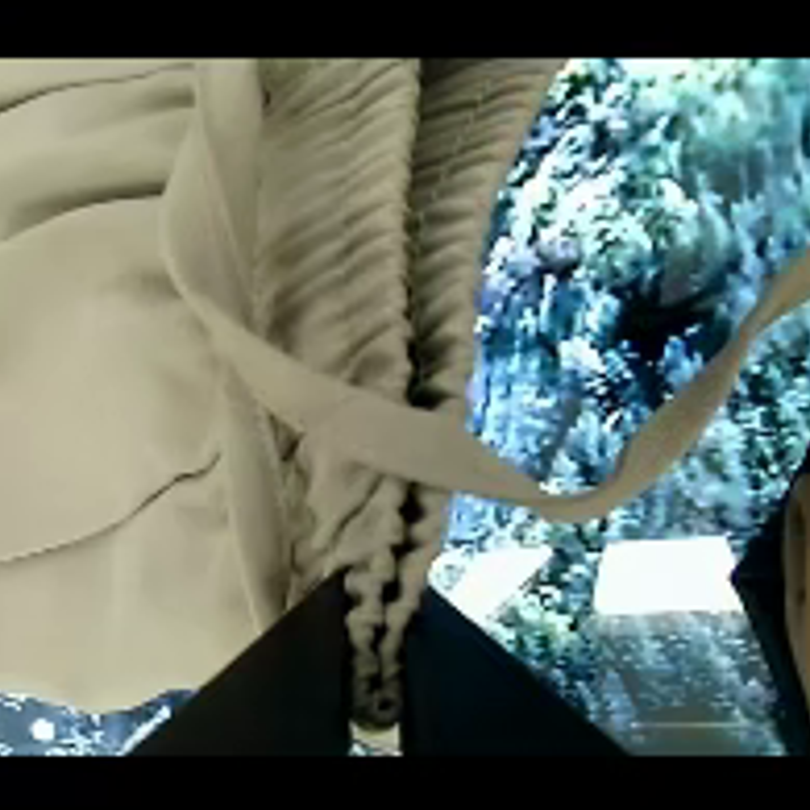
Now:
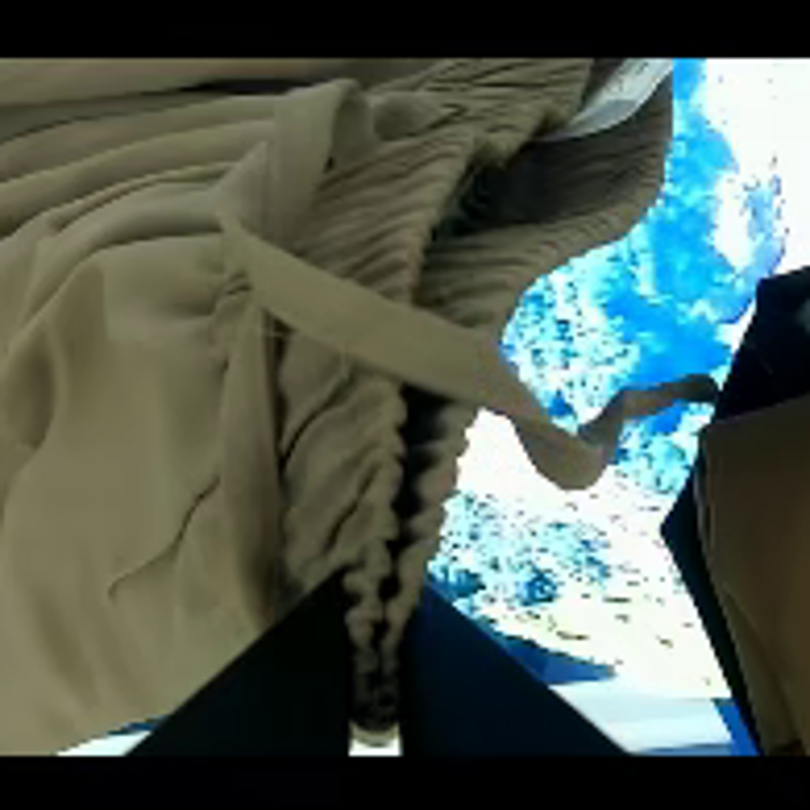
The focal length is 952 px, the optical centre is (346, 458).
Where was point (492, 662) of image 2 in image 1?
on the gripper
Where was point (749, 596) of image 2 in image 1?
out of view
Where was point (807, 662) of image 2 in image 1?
out of view
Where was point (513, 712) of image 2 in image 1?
on the gripper
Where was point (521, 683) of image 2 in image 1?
on the gripper
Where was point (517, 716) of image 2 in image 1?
on the gripper
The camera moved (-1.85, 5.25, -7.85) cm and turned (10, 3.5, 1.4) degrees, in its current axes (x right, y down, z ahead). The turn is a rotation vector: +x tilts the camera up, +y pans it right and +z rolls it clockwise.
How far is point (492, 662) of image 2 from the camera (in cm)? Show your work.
In image 1: it moves with the camera, so can't triangulate
Estimated depth ≈ 14.4 cm
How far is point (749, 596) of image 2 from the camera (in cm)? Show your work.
In image 1: out of view, so can't triangulate
Estimated depth ≈ 29.5 cm
